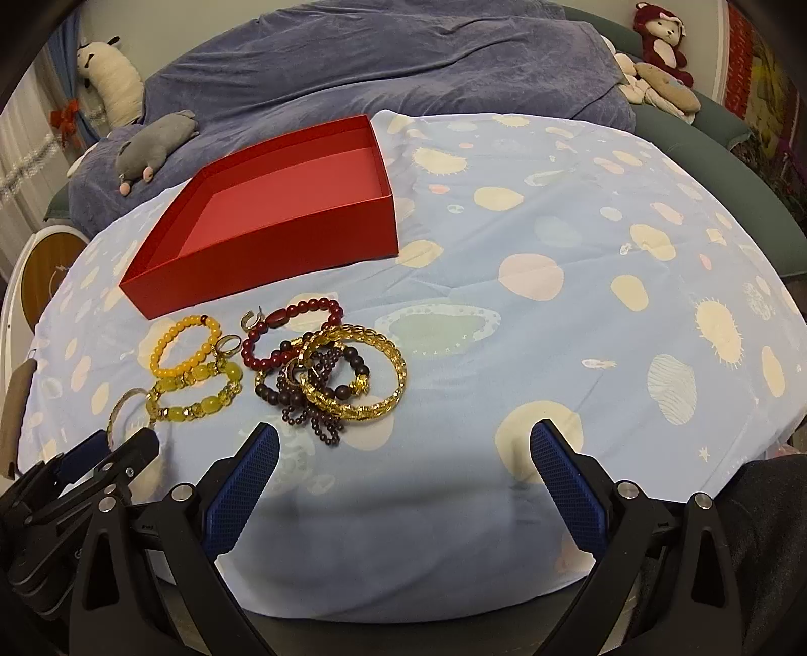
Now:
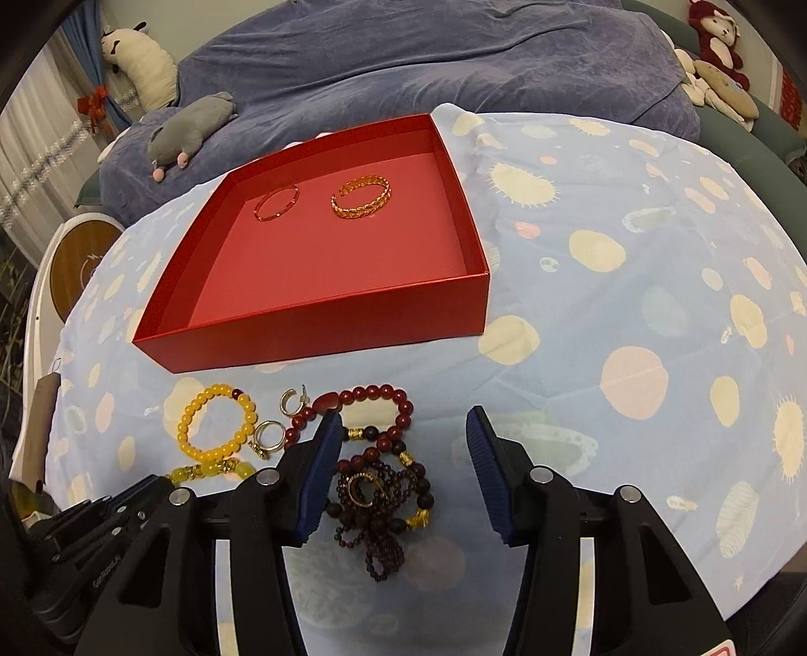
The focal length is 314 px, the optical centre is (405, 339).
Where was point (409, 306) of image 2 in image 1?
[338, 224]
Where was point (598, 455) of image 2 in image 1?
[502, 324]
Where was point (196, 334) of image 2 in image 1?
[176, 271]
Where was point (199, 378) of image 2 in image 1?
[171, 317]
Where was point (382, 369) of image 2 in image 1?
[319, 283]
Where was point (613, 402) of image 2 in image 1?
[511, 289]
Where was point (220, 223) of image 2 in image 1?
[192, 208]
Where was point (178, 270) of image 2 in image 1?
[158, 238]
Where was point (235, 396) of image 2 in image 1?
[203, 321]
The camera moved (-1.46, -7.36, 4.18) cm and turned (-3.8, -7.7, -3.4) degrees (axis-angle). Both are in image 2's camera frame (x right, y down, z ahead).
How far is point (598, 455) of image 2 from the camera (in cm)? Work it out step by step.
In image 1: (502, 324)
Lens distortion: too large to triangulate
Estimated depth ≈ 12.6 cm
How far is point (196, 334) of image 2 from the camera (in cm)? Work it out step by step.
In image 1: (176, 271)
Lens distortion: too large to triangulate
Estimated depth ≈ 15.7 cm
